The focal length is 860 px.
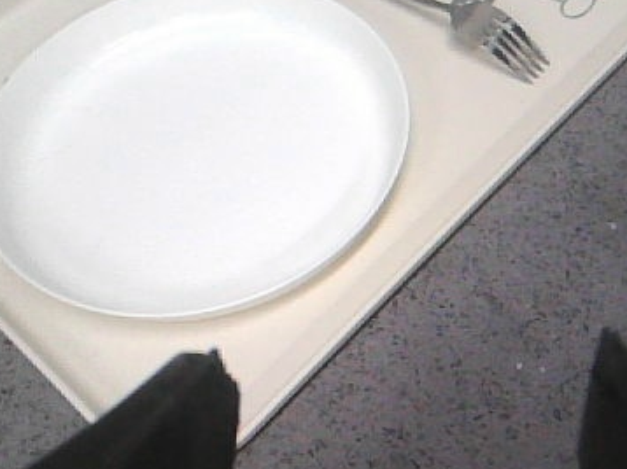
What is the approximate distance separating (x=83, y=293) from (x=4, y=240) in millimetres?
39

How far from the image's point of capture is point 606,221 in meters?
0.343

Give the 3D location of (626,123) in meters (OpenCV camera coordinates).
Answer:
(0.138, -0.049, 0.368)

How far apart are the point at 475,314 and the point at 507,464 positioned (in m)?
0.059

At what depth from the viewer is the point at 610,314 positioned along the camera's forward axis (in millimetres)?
321

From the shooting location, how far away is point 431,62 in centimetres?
40.1

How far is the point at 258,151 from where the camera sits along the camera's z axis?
0.383 m

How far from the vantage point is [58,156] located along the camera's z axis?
39.7 centimetres

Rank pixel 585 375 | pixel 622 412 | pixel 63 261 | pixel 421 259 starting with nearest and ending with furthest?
1. pixel 622 412
2. pixel 585 375
3. pixel 421 259
4. pixel 63 261

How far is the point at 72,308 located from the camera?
354 millimetres

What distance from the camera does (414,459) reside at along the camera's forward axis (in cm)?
30.3

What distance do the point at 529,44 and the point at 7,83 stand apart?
0.779ft

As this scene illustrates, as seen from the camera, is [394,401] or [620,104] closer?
[394,401]

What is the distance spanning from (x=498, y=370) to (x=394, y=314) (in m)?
0.046

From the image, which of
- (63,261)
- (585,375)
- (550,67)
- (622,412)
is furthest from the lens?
(550,67)

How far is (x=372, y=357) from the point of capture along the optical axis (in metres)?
0.326

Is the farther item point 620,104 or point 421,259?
point 620,104

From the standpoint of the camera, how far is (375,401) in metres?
0.317

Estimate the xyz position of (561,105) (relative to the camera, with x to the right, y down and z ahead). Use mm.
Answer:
(111, -58, 374)

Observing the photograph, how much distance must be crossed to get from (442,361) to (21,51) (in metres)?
0.264

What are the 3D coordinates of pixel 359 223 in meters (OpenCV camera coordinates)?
(0.019, -0.005, 0.347)

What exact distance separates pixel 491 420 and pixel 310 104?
0.167 meters
